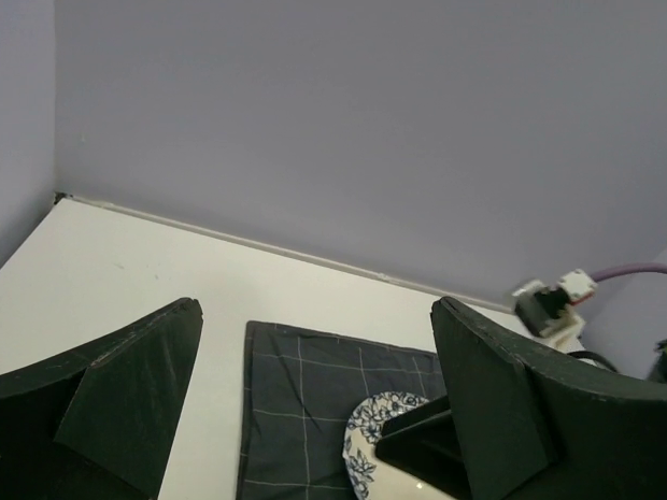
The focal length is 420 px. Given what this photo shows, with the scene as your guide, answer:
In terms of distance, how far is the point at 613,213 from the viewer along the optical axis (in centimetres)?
82.8

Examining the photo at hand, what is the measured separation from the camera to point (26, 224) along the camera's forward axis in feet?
2.10

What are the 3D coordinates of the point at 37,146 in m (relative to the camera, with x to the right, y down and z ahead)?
(-0.433, -0.151, 0.611)

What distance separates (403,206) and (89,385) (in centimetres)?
73.2

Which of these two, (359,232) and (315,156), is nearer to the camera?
(315,156)

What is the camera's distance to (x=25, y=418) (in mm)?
65

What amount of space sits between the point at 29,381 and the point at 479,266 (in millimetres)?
883

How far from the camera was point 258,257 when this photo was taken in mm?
756

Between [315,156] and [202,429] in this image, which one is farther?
[315,156]

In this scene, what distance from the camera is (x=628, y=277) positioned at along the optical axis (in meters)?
0.94

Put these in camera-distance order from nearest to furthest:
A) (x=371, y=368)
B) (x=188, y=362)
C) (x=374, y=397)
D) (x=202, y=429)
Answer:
(x=188, y=362)
(x=202, y=429)
(x=374, y=397)
(x=371, y=368)

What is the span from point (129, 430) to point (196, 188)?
0.68 metres

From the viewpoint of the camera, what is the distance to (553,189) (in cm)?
78.5

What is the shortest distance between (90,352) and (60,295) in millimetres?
534

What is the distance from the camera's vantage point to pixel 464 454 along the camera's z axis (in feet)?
0.39

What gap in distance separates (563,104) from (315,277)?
50.8 centimetres

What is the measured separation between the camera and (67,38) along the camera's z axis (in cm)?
58.3

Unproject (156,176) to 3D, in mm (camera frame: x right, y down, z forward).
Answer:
(-300, -124, 713)

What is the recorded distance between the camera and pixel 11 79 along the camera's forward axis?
0.51 metres

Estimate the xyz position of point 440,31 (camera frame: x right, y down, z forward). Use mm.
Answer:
(155, -317, 613)

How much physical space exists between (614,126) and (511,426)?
0.81 meters

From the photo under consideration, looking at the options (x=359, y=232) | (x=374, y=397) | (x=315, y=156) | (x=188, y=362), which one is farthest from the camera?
(x=359, y=232)

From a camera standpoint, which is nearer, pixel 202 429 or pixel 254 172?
pixel 202 429
